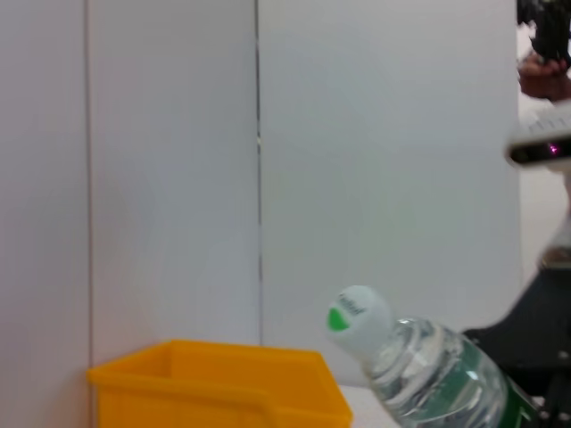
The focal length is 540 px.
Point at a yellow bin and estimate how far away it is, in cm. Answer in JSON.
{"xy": [175, 383], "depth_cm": 47.0}
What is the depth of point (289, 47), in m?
0.866
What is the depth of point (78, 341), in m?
0.511
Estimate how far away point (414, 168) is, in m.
0.819
